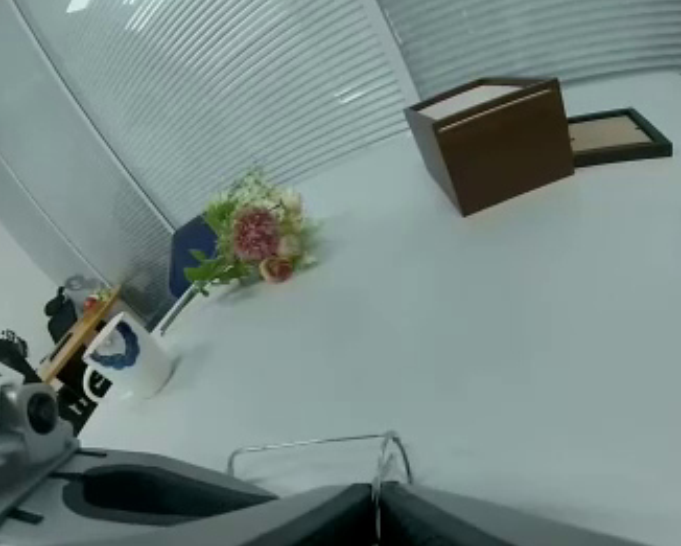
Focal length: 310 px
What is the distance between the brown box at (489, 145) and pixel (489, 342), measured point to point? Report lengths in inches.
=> 7.5
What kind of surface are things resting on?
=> A plain white tabletop
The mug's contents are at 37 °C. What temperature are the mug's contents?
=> 37 °C
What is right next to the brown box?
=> A dark-framed flat object
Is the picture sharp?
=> No, it looks somewhat soft and low in resolution.
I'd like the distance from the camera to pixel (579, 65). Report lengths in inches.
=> 20.1
